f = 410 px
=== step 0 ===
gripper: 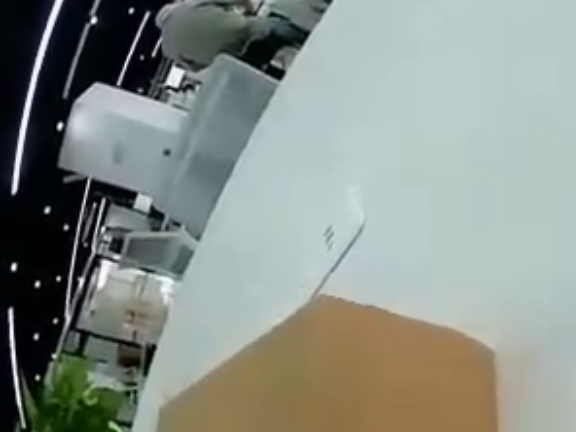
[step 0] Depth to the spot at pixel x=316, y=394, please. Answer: ~0.1 m
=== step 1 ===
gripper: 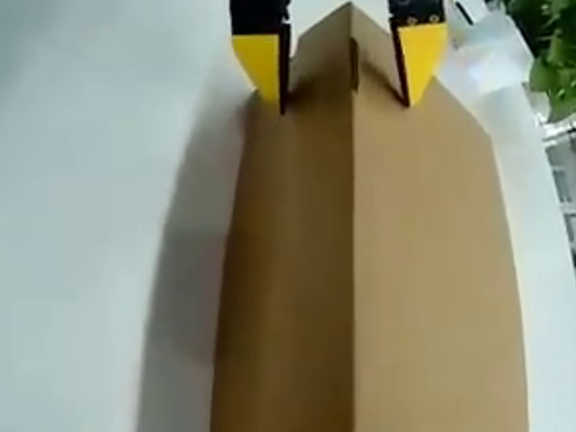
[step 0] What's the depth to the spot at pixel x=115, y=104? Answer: ~4.5 m
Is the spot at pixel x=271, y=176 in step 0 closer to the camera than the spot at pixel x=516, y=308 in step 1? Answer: No
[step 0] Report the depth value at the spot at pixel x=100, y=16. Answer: ~4.6 m
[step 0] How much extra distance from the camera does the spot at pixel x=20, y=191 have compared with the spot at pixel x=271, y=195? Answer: ~3.9 m
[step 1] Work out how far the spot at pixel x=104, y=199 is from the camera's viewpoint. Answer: ~0.2 m
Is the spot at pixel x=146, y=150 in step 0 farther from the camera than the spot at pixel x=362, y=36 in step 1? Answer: Yes
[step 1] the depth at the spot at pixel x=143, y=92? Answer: ~0.2 m
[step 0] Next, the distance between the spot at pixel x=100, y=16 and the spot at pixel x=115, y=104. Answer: ~1.4 m
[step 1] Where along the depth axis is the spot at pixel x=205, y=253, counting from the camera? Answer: ~0.2 m
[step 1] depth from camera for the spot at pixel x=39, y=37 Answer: ~0.2 m
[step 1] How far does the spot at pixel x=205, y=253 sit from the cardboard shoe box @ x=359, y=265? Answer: ~0.1 m
